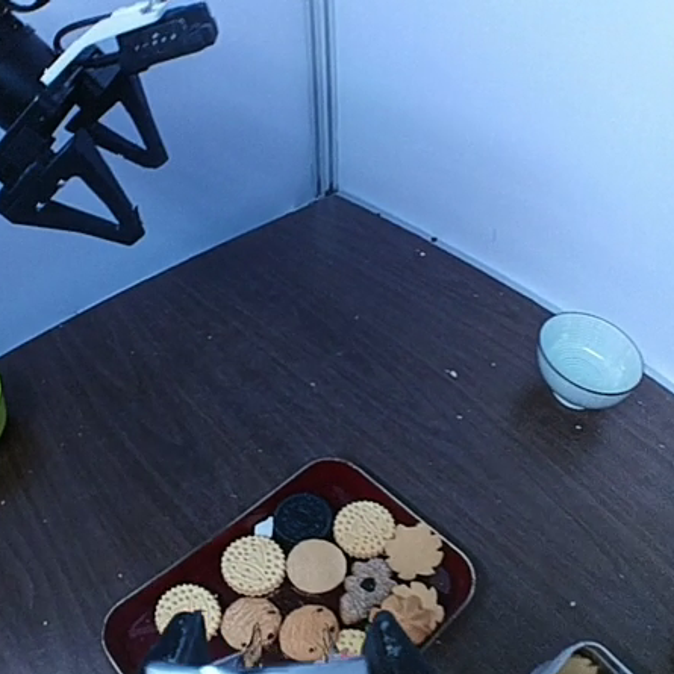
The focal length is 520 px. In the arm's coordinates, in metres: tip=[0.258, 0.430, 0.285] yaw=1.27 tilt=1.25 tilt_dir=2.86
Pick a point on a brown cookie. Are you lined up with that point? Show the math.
Brown cookie: pixel (309, 629)
Where the gripper would land if it went straight down: below the image
Offset right in the image ≈ 0.004 m
Offset up in the image ≈ 0.080 m
Image right, in the arm's axes = (cos(yaw), sin(yaw)) = (cos(1.27), sin(1.27)) = (0.296, 0.955)
Image up, in the arm's axes = (-sin(yaw), cos(yaw)) = (-0.955, 0.296)
Move = offset right · image right + offset up · image up = 0.004 · (0.296, 0.955) + 0.080 · (-0.955, 0.296) = (-0.075, 0.028) m
Target = tip + move = (0.258, 0.430) + (-0.075, 0.028) = (0.183, 0.458) m
Distance to move = √((-0.075)² + 0.028²) = 0.080 m
Lined up (within 0.02 m)? 0.080 ≥ 0.02, so no
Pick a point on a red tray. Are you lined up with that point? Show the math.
Red tray: pixel (337, 480)
Where the gripper would land if it went straight down: below the image
Offset right in the image ≈ 0.031 m
Offset up in the image ≈ 0.205 m
Image right, in the arm's axes = (cos(yaw), sin(yaw)) = (cos(1.27), sin(1.27)) = (0.296, 0.955)
Image up, in the arm's axes = (-sin(yaw), cos(yaw)) = (-0.955, 0.296)
Move = offset right · image right + offset up · image up = 0.031 · (0.296, 0.955) + 0.205 · (-0.955, 0.296) = (-0.187, 0.090) m
Target = tip + move = (0.258, 0.430) + (-0.187, 0.090) = (0.071, 0.520) m
Distance to move = √((-0.187)² + 0.090²) = 0.208 m
Lined up (within 0.02 m)? 0.208 ≥ 0.02, so no
